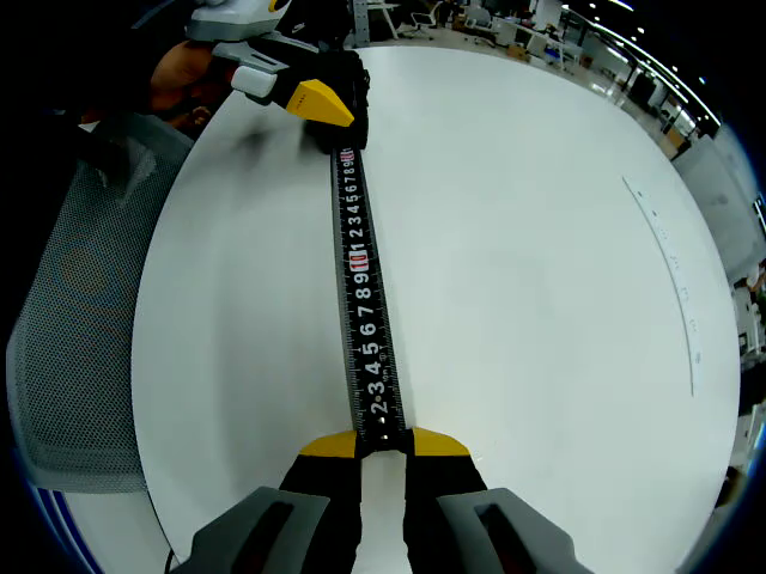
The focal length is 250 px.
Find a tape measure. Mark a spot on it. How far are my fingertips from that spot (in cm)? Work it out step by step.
Where the fingertips would meet: pixel (393, 419), depth: about 12.5 cm
Tape measure: pixel (371, 365), depth: about 11.5 cm
Forward = object depth - fingertip depth = 11.5 - 12.5 = -1.0 cm
Right of the fingertips: about -1.1 cm
Down from the fingertips: about -3.3 cm
Distance = sqrt(forward^2 + right^2 + down^2) = sqrt((-1.0)^2 + (-1.1)^2 + (-3.3)^2) = 3.6 cm
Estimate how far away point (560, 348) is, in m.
0.131
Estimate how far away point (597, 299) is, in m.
0.139
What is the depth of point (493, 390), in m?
0.127
